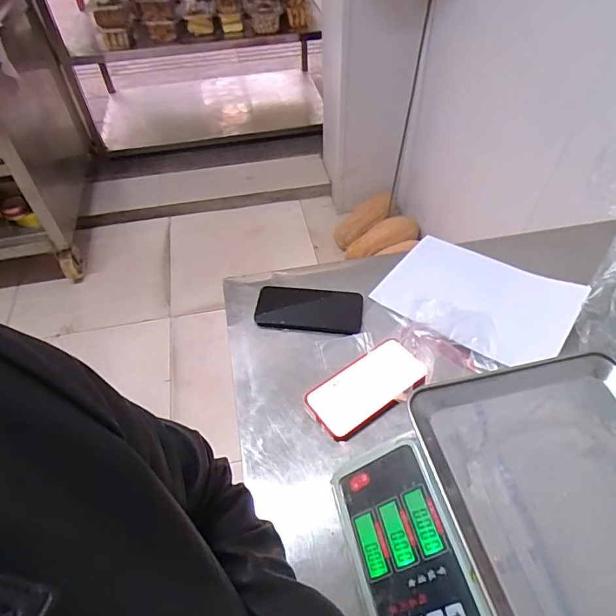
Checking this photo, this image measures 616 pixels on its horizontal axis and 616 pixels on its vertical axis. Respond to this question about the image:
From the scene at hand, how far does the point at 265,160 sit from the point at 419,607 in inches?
79.62

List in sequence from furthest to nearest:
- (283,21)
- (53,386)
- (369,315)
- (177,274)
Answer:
(283,21) → (177,274) → (369,315) → (53,386)

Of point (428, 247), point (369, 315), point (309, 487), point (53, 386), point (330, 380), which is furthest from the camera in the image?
point (428, 247)

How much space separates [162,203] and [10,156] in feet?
2.256

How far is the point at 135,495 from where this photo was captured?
0.198 meters

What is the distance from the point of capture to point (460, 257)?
759mm

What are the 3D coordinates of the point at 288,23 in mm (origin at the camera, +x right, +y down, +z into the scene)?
(-94, -1344, 2166)

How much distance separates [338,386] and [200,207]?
160.2 centimetres

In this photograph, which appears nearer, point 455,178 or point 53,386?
point 53,386

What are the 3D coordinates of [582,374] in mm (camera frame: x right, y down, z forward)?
(286, 69, 479)

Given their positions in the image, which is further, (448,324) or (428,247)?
(428,247)

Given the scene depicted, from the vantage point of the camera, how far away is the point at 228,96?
2540 millimetres

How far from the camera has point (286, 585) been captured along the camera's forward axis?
0.928 ft

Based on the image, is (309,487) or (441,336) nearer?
(309,487)

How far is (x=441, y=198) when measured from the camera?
180.2 cm

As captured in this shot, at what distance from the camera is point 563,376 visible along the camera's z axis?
478 millimetres

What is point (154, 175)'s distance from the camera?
6.916ft

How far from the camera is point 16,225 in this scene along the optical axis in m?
1.605

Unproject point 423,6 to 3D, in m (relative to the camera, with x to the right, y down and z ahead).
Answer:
(0.379, -0.992, 1.510)

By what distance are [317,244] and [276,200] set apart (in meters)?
0.284

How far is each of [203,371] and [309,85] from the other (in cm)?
175.0

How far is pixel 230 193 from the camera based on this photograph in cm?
203.5

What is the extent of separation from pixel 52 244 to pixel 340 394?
1.417m
